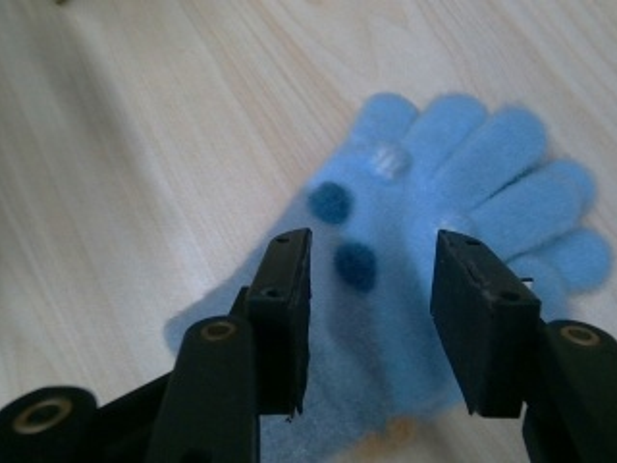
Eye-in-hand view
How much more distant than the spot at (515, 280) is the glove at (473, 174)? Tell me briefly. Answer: Estimated 5 cm.
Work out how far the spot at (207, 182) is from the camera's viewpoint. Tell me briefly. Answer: I'd estimate 16 cm.
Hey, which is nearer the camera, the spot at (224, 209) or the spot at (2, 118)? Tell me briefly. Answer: The spot at (224, 209) is nearer the lens.
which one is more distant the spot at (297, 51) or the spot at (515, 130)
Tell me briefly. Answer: It's the spot at (297, 51).
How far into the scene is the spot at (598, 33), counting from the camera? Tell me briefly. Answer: It's roughly 14 cm from the lens.
